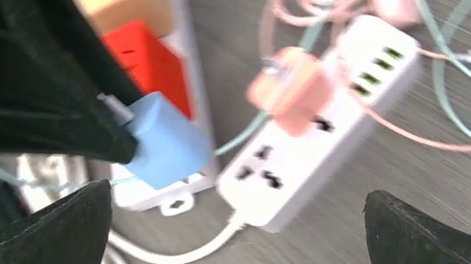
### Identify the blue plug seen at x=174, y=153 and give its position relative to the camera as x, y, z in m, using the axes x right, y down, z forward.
(-0.037, 0.003, 0.231)

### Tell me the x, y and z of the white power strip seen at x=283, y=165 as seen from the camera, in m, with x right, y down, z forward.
(0.025, 0.012, 0.293)

